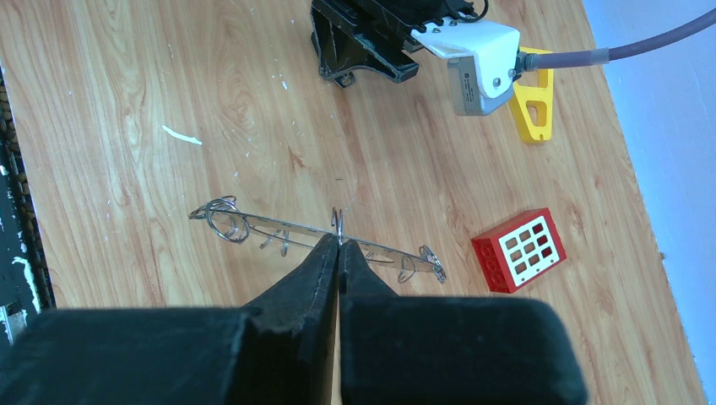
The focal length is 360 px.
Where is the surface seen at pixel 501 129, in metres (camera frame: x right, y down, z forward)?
(0.184, -0.088, 0.449)

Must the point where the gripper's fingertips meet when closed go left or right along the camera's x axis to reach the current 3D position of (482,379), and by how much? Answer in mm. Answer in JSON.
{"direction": "right", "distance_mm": 16}

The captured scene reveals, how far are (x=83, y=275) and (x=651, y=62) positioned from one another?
2.341 feet

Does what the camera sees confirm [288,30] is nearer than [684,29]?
No

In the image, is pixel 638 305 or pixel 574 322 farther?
pixel 638 305

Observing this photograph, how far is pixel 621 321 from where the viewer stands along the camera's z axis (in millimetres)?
481

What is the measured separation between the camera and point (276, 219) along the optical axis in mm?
329

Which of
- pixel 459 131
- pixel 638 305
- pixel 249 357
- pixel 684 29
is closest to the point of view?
pixel 249 357

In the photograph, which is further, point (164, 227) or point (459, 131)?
point (459, 131)

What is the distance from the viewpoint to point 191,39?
324mm

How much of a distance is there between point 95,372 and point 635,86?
2.260 feet

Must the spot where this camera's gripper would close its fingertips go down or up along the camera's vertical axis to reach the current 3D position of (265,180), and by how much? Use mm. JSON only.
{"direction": "up", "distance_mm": 36}

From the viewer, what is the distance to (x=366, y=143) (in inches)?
14.79

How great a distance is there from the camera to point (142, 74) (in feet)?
1.000

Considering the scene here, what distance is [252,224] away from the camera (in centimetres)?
31.9

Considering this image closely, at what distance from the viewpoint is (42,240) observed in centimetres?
26.4

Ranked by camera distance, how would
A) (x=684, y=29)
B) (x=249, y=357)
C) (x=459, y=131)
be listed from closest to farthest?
(x=249, y=357) → (x=684, y=29) → (x=459, y=131)

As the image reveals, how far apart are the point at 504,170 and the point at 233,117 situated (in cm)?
31.6

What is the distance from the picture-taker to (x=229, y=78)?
33.2cm

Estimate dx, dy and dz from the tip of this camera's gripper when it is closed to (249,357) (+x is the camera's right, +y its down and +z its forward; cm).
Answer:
(-0.6, 0.0, -10.8)

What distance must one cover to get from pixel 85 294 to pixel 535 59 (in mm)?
365

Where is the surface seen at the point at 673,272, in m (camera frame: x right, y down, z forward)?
(0.485, 0.109, 0.545)

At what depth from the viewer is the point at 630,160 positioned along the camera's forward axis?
1.765ft

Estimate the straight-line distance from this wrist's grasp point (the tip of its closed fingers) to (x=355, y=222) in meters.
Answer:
0.209

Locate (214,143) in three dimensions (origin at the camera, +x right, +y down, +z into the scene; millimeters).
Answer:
(-124, -50, 319)

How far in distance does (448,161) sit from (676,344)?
0.449 m

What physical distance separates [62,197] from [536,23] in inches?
23.00
